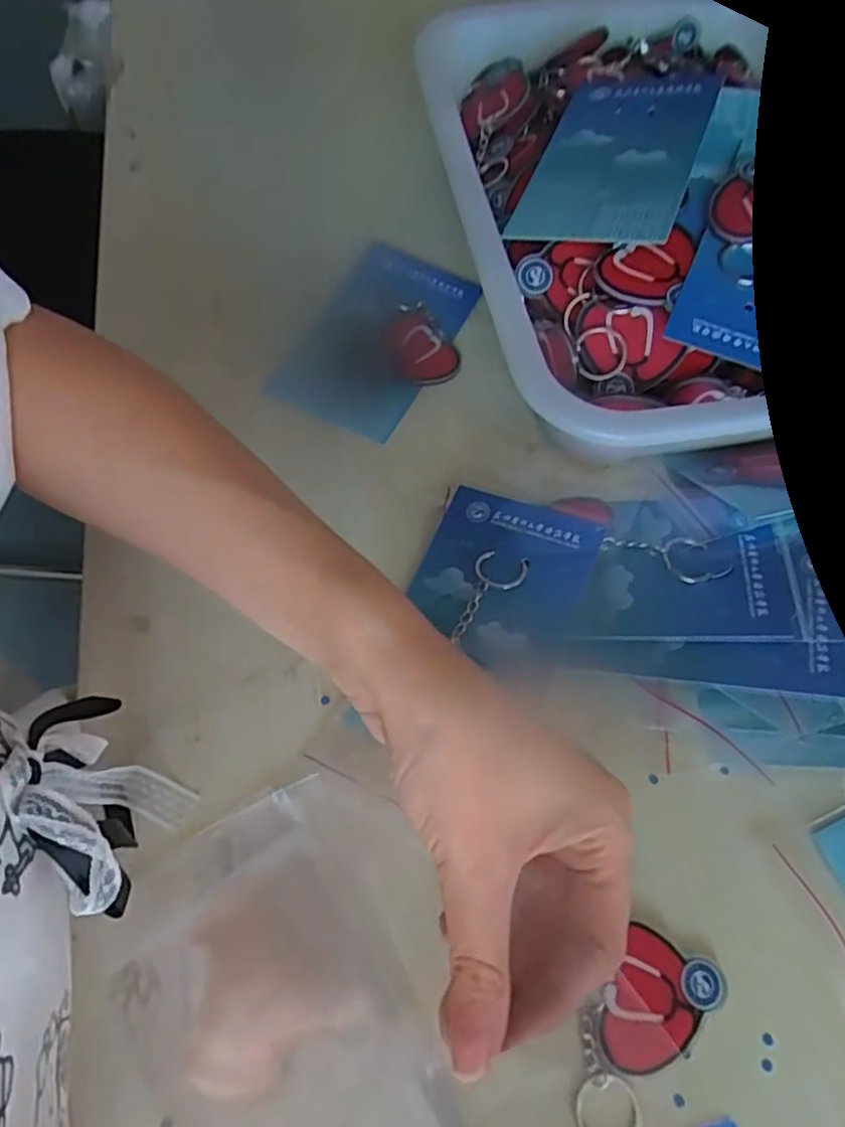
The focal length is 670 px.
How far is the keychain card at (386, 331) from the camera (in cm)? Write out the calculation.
Edge pixels: (443, 268), (327, 423)
Actual span ≈ 11.2 cm
Apparent span = √((443 − 327)² + (423 − 268)²) = 194 px
Depth = focal length × actual span / apparent span = 670 × 11.2 / 194 = 38.7 cm
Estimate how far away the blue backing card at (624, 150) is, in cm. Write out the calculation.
Edge pixels: (502, 238), (720, 78)
Actual span ≈ 13.5 cm
Apparent span = √((720 − 502)² + (238 − 78)²) = 270 px
Depth = focal length × actual span / apparent span = 670 × 13.5 / 270 = 33.5 cm
